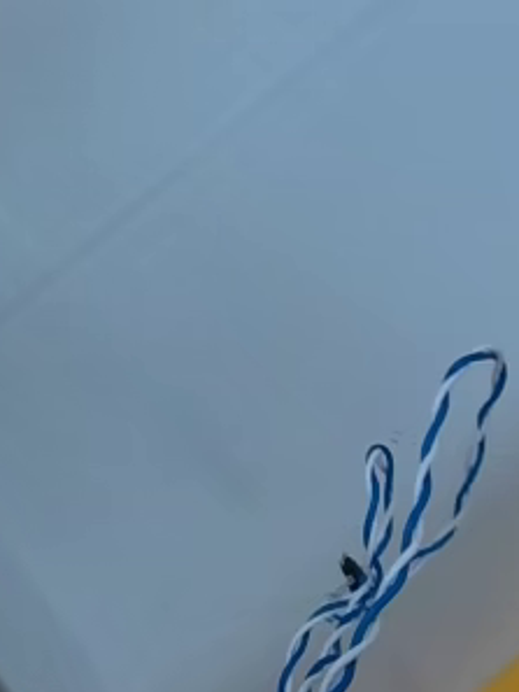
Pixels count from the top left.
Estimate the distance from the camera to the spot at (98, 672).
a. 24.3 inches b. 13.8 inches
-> b
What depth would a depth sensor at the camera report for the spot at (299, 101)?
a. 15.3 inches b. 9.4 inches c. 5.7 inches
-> a
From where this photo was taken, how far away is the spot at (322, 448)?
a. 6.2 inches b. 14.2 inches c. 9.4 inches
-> b
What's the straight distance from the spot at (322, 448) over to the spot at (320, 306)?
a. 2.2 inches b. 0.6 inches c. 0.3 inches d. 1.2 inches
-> a
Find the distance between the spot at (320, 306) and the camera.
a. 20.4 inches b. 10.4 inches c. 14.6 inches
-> c
